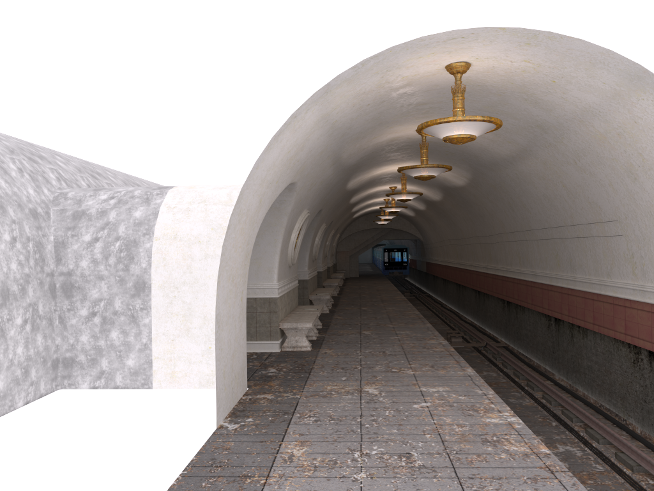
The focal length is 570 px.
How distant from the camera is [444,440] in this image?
533cm

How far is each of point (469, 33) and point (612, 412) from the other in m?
6.91

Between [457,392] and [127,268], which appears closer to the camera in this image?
[457,392]

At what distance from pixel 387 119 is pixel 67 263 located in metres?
5.24

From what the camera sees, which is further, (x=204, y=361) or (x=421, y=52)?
(x=204, y=361)

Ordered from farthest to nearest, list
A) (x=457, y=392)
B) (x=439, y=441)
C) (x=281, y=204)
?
(x=281, y=204), (x=457, y=392), (x=439, y=441)

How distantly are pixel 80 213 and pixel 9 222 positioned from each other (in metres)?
1.13

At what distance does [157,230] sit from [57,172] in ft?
8.65

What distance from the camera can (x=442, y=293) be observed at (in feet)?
95.0

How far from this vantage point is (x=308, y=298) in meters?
16.1

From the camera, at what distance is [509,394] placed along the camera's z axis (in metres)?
11.3

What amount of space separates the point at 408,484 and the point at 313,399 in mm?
2630

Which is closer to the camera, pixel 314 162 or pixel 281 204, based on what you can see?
pixel 314 162

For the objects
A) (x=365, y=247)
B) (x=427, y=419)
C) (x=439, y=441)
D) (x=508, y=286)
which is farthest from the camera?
(x=365, y=247)

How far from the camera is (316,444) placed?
5.27 metres

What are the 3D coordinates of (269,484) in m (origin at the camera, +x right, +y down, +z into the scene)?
(-0.45, 1.85, 4.38)

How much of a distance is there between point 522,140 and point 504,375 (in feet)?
19.2

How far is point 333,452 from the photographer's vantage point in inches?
199

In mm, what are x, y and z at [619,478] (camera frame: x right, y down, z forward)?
(3684, 2929, 7125)

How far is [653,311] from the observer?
7.95m

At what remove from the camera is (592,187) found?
8.87 meters

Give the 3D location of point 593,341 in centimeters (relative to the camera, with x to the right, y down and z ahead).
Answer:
(483, 173, 1027)

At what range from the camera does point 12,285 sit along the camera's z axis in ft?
21.9
